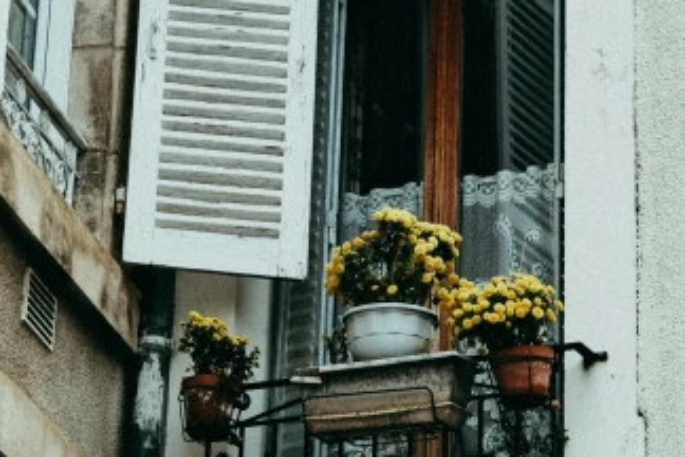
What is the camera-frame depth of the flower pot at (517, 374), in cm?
660.5
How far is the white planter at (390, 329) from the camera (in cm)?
673.8
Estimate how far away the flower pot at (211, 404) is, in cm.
689.5
